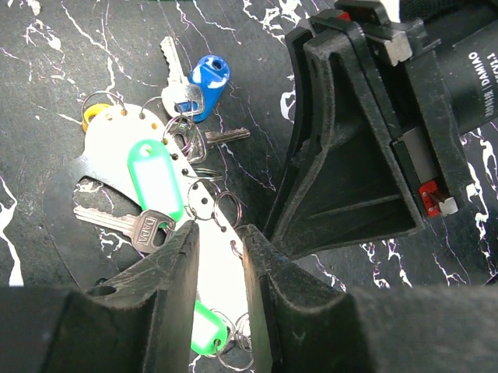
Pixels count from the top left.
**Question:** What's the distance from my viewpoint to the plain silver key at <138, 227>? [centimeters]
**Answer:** 18.1 cm

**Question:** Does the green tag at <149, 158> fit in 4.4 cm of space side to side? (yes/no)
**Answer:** Yes

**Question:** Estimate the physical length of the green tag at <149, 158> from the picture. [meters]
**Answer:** 0.040 m

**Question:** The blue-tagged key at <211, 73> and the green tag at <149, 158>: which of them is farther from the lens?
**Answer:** The blue-tagged key

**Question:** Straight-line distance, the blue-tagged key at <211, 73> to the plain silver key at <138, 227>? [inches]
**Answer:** 4.0 in

